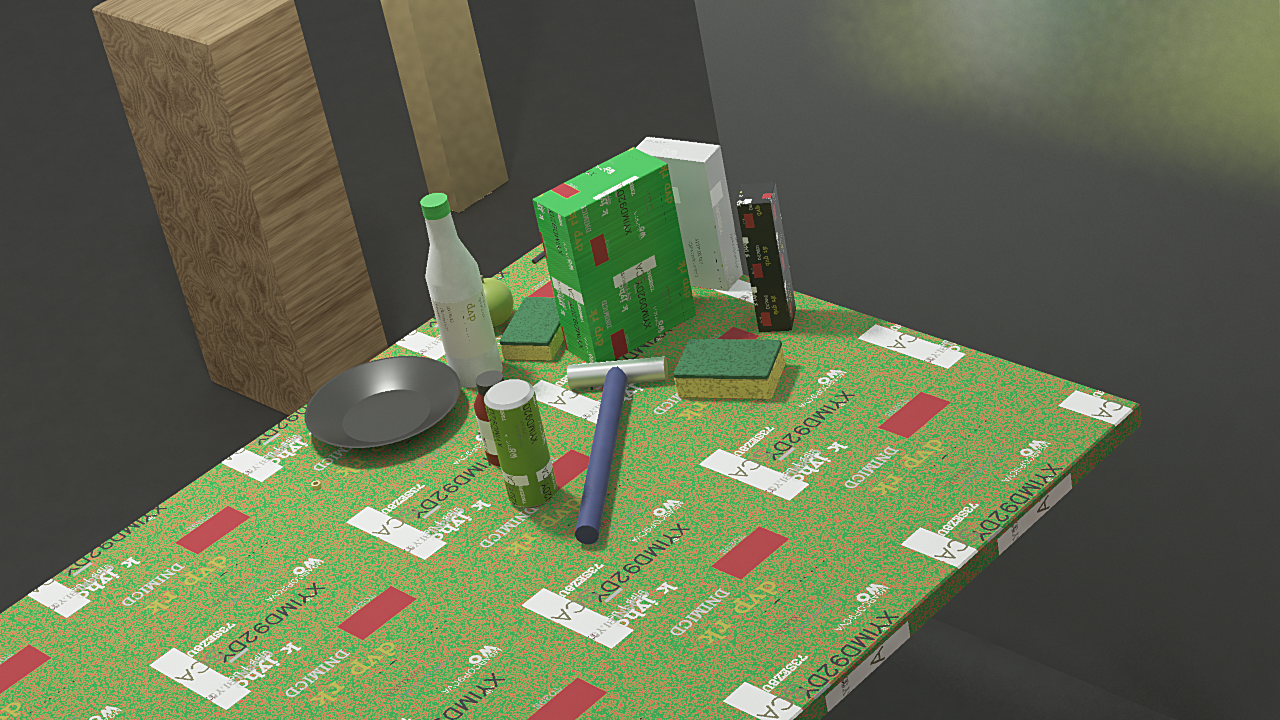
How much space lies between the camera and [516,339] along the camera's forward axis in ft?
9.394

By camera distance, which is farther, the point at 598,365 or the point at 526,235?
the point at 526,235

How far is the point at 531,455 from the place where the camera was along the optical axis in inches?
102.04

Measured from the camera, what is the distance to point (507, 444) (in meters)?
2.583

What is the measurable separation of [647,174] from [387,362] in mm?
381

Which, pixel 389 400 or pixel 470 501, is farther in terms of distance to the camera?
pixel 389 400

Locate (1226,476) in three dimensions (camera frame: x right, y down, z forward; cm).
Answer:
(69.8, 13.9, 297.4)

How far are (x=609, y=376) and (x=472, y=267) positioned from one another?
0.641ft

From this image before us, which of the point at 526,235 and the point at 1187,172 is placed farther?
the point at 526,235

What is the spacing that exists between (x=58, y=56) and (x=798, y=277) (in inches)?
112.98

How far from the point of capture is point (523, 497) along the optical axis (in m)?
2.619

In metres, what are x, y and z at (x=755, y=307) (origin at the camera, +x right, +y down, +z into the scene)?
(0.130, -0.059, 2.818)

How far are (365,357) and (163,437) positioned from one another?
37.9 cm

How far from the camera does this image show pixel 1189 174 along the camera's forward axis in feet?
9.088

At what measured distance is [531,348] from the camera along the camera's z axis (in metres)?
2.859

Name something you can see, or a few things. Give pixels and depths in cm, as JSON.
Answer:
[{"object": "plate", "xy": [382, 401], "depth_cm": 284.6}, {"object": "sponge", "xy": [729, 368], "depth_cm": 272.6}]

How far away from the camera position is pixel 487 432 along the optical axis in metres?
2.683

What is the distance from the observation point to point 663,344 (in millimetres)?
2851
